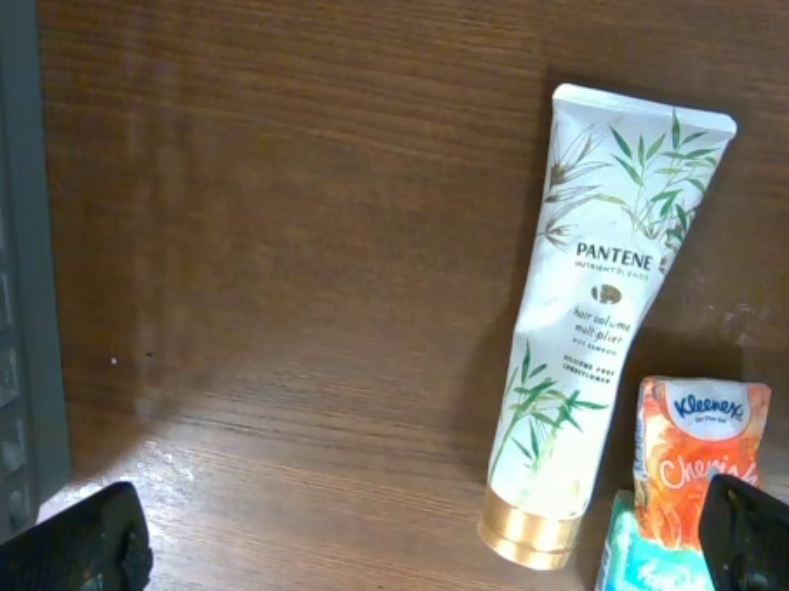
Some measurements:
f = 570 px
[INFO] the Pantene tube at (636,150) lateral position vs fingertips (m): 0.09 to the right
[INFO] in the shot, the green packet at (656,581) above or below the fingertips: below
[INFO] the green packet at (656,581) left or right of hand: right
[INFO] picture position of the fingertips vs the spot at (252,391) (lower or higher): lower
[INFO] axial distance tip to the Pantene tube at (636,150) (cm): 17
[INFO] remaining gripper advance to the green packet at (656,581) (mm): 116
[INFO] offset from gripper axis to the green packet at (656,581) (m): 0.11 to the right / 0.17 down
